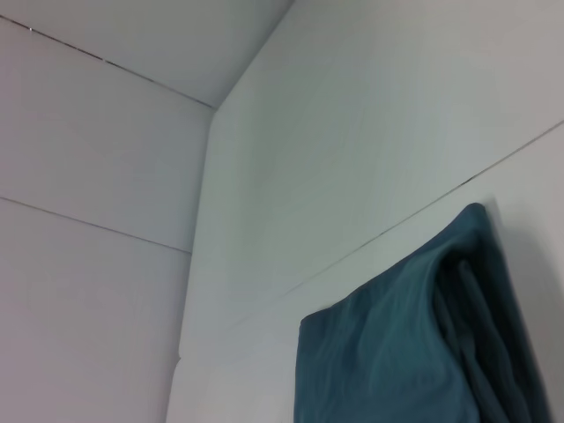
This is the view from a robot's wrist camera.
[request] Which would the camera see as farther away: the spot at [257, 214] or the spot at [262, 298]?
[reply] spot at [257, 214]
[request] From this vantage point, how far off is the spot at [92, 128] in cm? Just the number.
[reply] 111.8
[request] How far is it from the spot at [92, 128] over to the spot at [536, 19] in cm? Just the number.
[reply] 90.8
